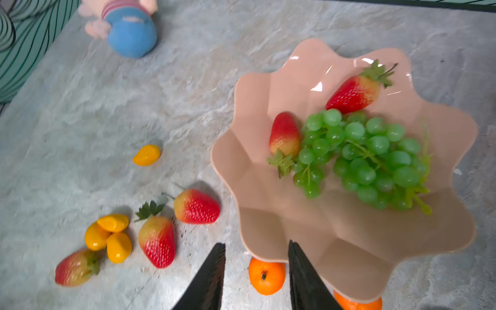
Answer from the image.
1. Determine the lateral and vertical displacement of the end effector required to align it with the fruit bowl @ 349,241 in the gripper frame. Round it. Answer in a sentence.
To center the fruit bowl @ 349,241 on the tool axis, the gripper moves 4 in right and 3 in down.
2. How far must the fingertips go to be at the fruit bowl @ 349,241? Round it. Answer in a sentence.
Distance from the claw tips to the fruit bowl @ 349,241 is estimated at 5 in.
